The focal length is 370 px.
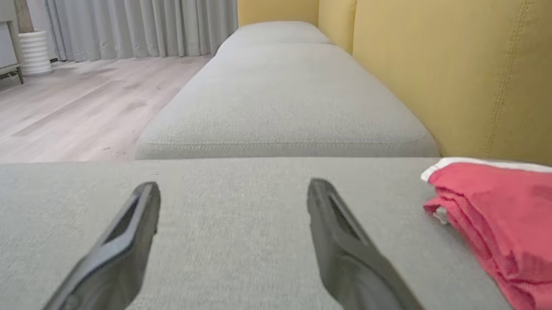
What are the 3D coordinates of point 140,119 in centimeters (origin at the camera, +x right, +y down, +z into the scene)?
(-70.0, -18.3, 183.8)

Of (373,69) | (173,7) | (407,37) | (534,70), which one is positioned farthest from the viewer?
(173,7)

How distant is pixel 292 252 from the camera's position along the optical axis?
293 millimetres

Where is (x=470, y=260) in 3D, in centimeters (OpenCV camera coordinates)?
(14.7, 8.0, 29.5)

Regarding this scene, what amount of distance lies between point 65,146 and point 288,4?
1.89 metres

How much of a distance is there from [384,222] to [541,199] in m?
0.12

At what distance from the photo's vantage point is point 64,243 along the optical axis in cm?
29.4

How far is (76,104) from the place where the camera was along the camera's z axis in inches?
82.92

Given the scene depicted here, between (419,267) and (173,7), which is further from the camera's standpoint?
(173,7)

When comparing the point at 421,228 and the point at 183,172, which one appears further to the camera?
the point at 183,172

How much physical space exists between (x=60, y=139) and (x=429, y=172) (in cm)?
166.6

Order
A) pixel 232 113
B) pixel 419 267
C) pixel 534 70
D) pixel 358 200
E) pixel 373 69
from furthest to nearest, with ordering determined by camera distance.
pixel 373 69 > pixel 232 113 > pixel 534 70 > pixel 358 200 > pixel 419 267

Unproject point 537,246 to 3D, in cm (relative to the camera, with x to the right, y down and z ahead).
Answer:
(17.6, 6.2, 26.7)

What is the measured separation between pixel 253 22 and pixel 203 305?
2796 mm

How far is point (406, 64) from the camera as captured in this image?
920mm

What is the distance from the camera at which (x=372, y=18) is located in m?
1.28

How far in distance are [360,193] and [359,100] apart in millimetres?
430

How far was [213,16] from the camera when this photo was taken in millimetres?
3582

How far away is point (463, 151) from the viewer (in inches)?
25.89

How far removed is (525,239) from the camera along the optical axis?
272mm

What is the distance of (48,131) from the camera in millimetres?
1689

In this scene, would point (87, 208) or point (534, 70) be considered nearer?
point (87, 208)

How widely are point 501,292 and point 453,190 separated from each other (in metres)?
0.09
